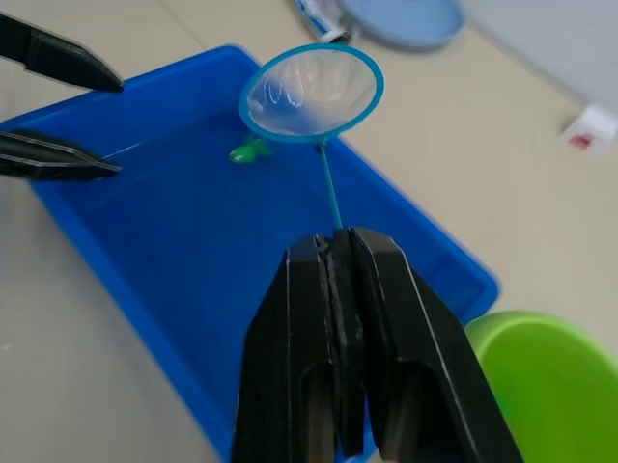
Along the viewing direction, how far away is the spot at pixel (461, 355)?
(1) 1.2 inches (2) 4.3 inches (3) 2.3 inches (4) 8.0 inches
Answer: 3
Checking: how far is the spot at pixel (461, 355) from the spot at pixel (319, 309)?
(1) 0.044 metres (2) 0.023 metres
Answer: 2
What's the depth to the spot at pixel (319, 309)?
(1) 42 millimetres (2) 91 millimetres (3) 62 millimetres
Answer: 3
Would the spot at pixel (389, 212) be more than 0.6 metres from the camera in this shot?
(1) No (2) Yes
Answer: 1
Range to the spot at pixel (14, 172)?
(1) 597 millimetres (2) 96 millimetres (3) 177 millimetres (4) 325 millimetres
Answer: 3
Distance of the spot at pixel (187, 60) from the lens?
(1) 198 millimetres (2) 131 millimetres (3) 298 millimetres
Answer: 3
